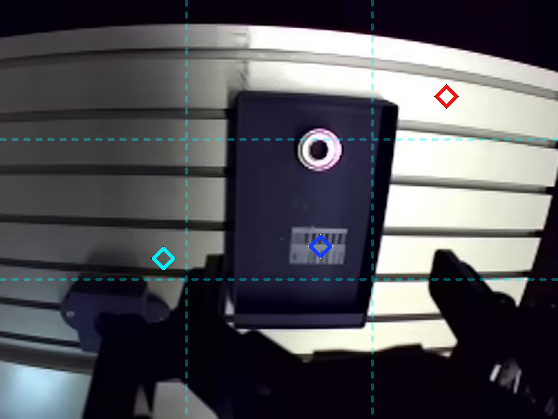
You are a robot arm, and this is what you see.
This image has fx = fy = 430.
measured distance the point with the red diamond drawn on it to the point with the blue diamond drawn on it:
18 cm
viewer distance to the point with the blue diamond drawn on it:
38 cm
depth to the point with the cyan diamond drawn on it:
38 cm
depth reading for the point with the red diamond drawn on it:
35 cm
